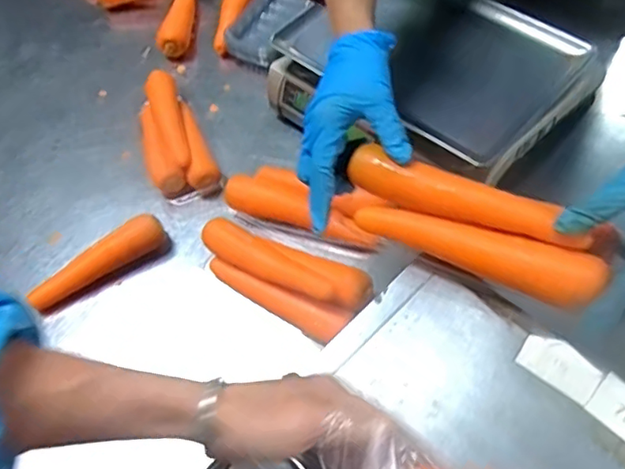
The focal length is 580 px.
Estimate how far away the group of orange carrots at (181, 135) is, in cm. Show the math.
Edges: (149, 73), (208, 195)
Actual size ~ 18.8 cm
Size in the image = sqrt((208 - 149)**2 + (195 - 73)**2) = 136 px
Distance = focal length * actual size / size in the image = 580 * 18.8 / 136 = 80.2 cm
